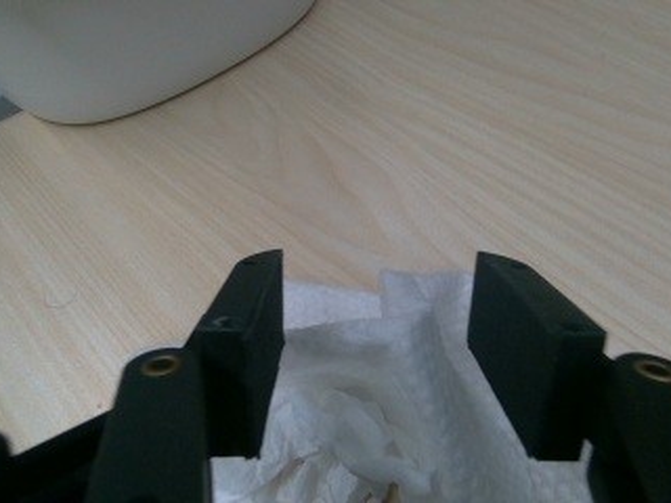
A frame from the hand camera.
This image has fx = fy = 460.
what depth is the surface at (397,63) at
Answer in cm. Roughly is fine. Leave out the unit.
22
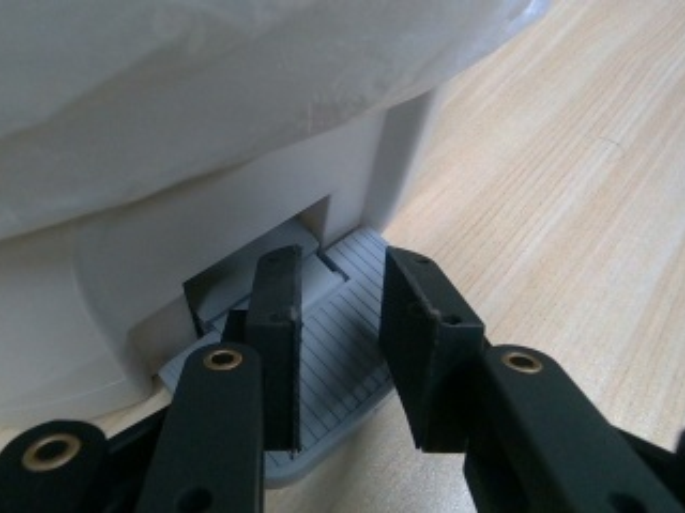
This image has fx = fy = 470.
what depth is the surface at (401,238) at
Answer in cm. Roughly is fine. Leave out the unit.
15
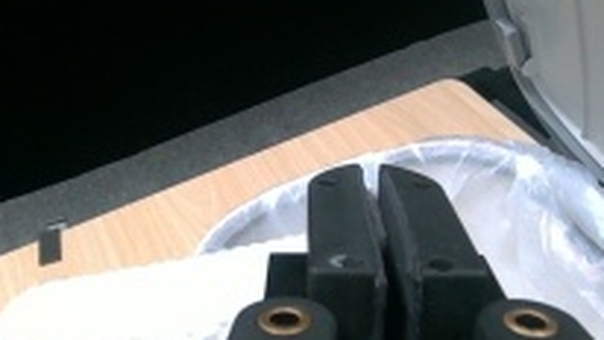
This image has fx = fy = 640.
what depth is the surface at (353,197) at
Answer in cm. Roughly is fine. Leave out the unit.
10
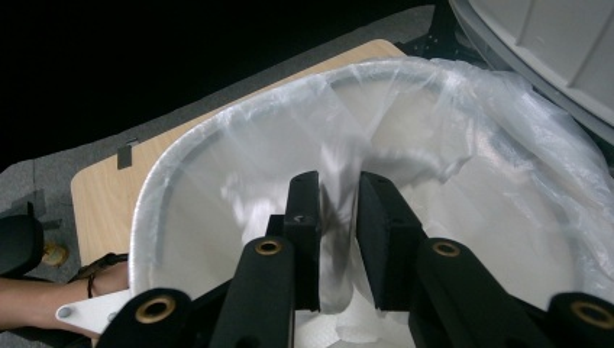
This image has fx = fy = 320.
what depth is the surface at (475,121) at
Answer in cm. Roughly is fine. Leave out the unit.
18
